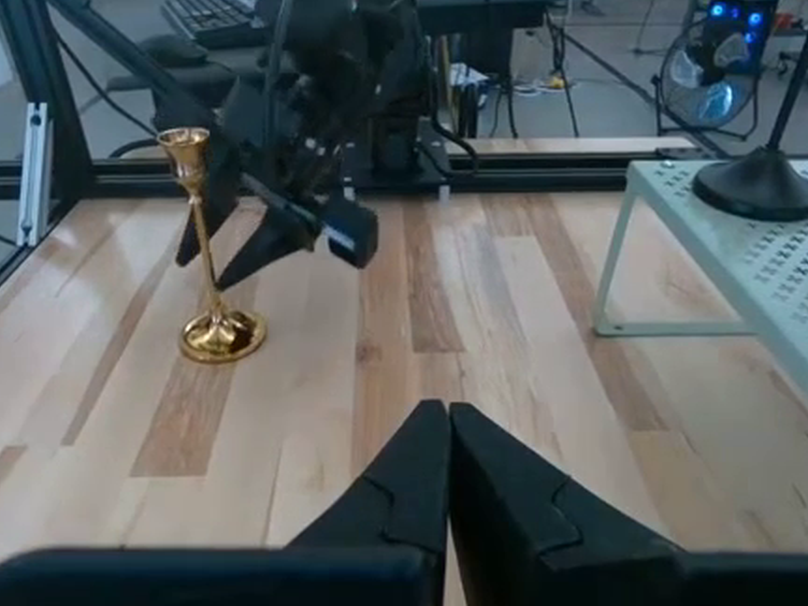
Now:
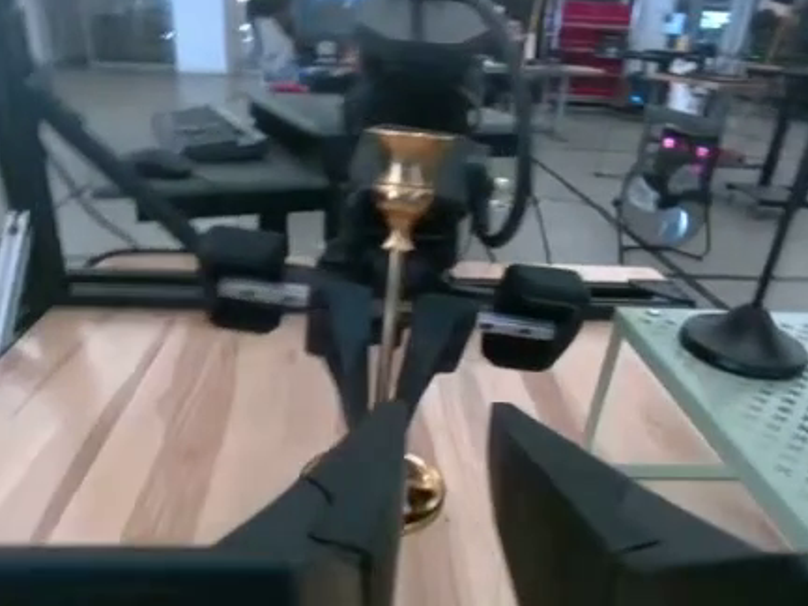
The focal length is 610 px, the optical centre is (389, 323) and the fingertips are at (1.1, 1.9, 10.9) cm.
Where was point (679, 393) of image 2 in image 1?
[690, 243]
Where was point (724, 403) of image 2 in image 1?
[732, 245]
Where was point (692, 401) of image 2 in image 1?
[702, 248]
